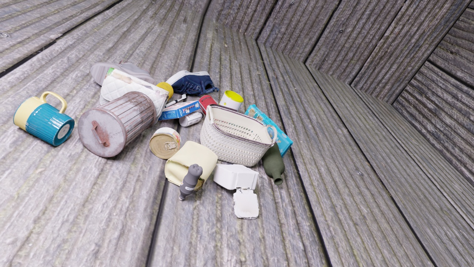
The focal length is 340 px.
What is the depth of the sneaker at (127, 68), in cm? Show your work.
Opposite edges: (91, 74), (148, 72)
Real size across the line of sight: about 20.3 cm
Size in pixels = sqrt((148 - 91)^2 + (74 - 72)^2) = 57 px
Distance = focal length * real size / size in pixels = 340 * 20.3 / 57 = 121.1 cm
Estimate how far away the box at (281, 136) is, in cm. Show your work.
Opposite edges: (249, 105), (287, 150)
Real size across the line of sight: about 22.8 cm
Size in pixels = sqrt((287 - 249)^2 + (150 - 105)^2) = 59 px
Distance = focal length * real size / size in pixels = 340 * 22.8 / 59 = 131.4 cm
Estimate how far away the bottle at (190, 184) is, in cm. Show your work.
Opposite edges: (198, 164), (179, 200)
Real size across the line of sight: about 10.0 cm
Size in pixels = sqrt((198 - 179)^2 + (200 - 164)^2) = 41 px
Distance = focal length * real size / size in pixels = 340 * 10.0 / 41 = 82.9 cm
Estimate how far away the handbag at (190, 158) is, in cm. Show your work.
Opposite edges: (203, 145), (177, 185)
Real size across the line of sight: about 13.0 cm
Size in pixels = sqrt((203 - 177)^2 + (185 - 145)^2) = 48 px
Distance = focal length * real size / size in pixels = 340 * 13.0 / 48 = 92.1 cm
